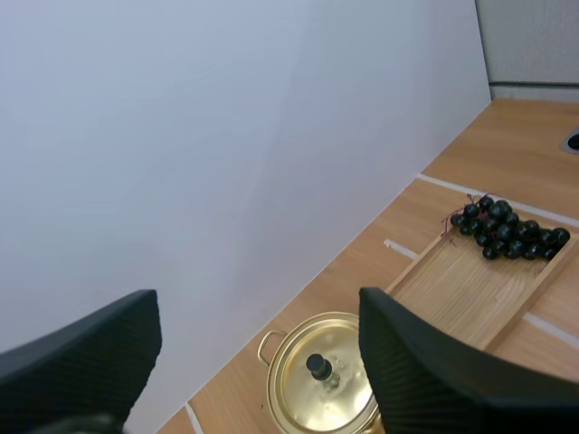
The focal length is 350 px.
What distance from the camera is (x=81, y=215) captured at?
0.42 meters

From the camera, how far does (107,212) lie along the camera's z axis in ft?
1.43

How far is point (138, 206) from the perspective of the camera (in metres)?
0.45

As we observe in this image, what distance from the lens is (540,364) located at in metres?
0.41

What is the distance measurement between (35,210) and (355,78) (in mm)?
476

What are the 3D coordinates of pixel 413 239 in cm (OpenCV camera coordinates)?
(21.1, 4.8, 62.3)

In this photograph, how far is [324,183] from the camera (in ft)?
1.99

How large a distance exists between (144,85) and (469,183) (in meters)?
0.56

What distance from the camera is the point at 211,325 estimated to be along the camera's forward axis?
0.58 m

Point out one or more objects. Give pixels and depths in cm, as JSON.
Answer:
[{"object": "pot", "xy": [322, 384], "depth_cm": 43.7}]

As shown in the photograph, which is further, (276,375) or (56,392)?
(276,375)

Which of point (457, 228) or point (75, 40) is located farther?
point (457, 228)

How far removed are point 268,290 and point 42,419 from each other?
0.57 meters

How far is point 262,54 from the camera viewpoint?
18.64 inches

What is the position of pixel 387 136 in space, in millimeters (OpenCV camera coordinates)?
(172, -140, 649)

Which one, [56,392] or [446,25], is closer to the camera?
[56,392]

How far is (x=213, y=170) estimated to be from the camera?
492 millimetres

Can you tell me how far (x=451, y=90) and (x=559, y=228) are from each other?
35.9 cm
